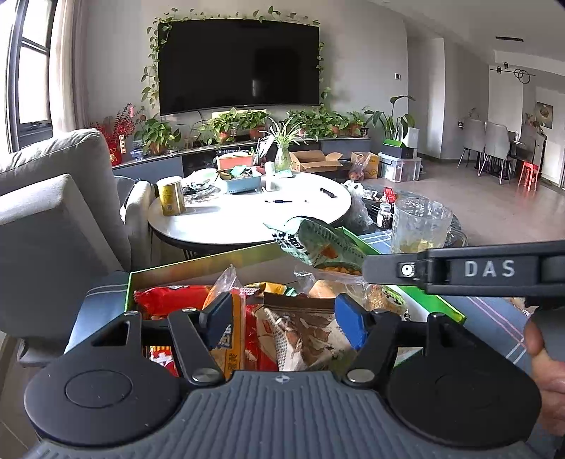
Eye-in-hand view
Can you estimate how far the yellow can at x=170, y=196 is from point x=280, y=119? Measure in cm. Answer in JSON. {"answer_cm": 200.2}
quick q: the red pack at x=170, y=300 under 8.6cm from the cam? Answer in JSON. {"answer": false}
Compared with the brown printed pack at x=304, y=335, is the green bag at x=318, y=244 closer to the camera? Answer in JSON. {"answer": false}
